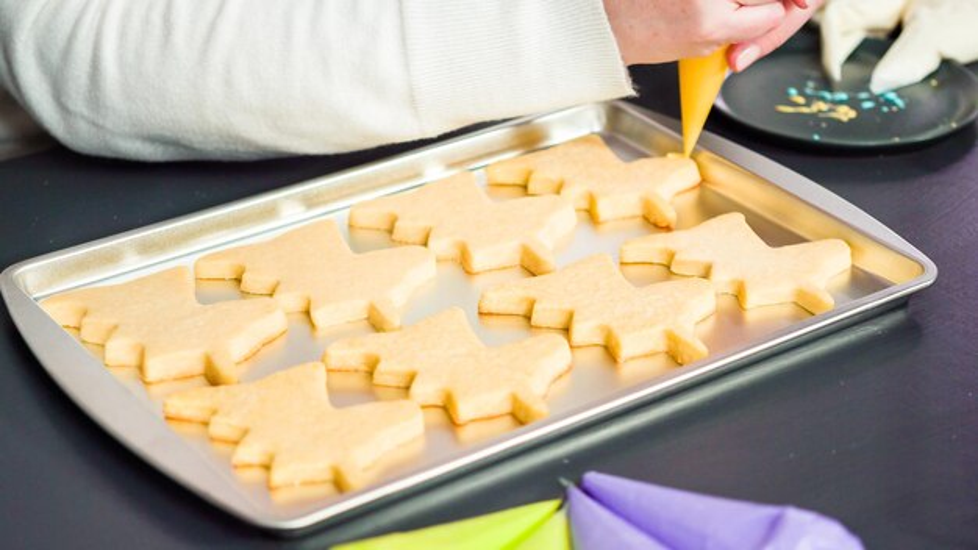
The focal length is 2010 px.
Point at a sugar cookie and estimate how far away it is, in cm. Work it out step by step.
Pixel: (300, 425)
Opposite edges: (163, 407), (419, 435)
Size in the image = sqrt((419 - 163)**2 + (435 - 407)**2) = 258 px
True size ~ 10.0 cm
Distance from the camera = focal length * true size / size in the image = 2010 * 10.0 / 258 = 77.9 cm
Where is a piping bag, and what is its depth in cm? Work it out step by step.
Pixel: (699, 92)
Opposite edges: (683, 155), (716, 50)
Size in the image = sqrt((716 - 683)**2 + (155 - 50)**2) = 110 px
True size ~ 5.3 cm
Distance from the camera = focal length * true size / size in the image = 2010 * 5.3 / 110 = 96.8 cm
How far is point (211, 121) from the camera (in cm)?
98.4
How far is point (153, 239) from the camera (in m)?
0.929
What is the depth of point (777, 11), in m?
0.939
